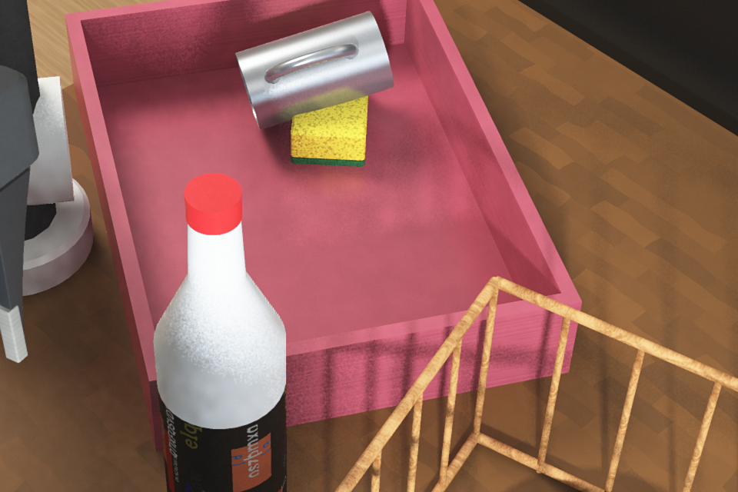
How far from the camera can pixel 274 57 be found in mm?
1273

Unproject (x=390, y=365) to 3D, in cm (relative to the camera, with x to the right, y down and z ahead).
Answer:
(1.5, 8.2, 109.8)

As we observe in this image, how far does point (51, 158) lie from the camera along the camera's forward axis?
3.680ft

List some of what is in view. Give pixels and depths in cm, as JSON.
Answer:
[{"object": "bottle", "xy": [221, 359], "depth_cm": 89.0}]

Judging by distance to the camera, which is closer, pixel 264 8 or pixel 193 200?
pixel 193 200

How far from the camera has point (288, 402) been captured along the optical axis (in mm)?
1096

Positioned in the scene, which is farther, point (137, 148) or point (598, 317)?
point (137, 148)

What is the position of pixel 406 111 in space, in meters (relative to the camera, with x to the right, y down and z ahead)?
(0.031, -0.113, 1.350)

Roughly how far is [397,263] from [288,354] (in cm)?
18.9

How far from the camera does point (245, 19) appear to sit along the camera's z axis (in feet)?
4.43

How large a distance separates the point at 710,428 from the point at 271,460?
338 millimetres

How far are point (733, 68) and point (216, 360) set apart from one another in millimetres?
656

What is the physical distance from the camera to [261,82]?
4.158 feet

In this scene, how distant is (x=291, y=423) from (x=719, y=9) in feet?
1.73

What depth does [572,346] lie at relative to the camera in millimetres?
1137

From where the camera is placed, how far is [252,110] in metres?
1.33

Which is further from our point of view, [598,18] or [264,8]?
[598,18]

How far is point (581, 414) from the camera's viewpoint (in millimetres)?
1131
